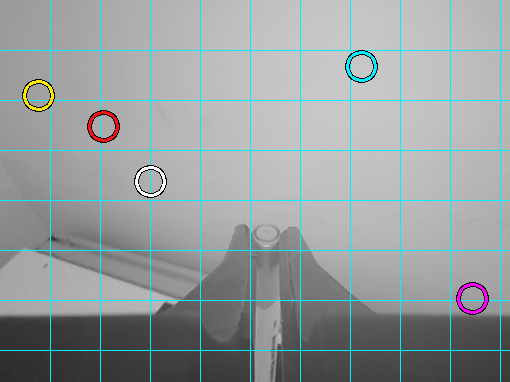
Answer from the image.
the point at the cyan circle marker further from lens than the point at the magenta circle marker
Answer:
no
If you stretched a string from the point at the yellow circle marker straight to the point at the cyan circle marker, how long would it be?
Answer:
0.404 meters
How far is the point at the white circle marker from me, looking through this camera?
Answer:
0.534 meters
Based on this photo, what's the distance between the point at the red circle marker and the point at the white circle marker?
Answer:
0.082 meters
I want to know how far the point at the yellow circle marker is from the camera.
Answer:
0.537 meters
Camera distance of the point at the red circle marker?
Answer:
0.510 meters
